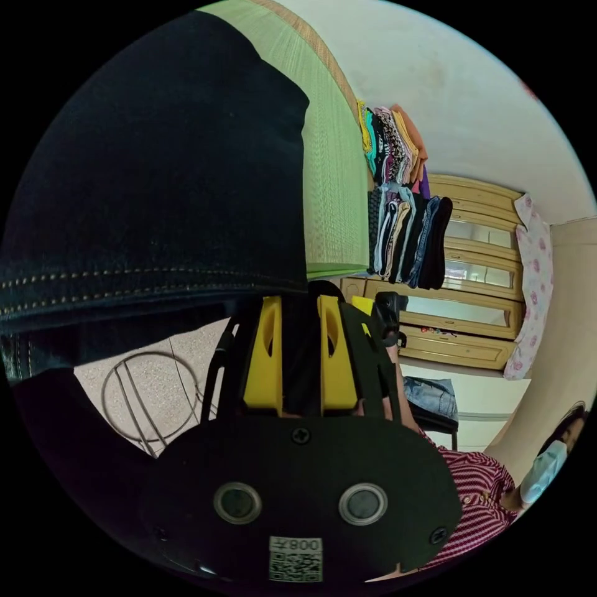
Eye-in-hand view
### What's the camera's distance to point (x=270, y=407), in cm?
6.2

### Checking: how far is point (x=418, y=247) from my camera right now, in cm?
61.1

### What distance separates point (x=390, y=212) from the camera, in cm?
61.8

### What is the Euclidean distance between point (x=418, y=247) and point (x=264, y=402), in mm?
792

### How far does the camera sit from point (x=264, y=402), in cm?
6.2

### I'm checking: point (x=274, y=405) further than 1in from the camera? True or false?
True

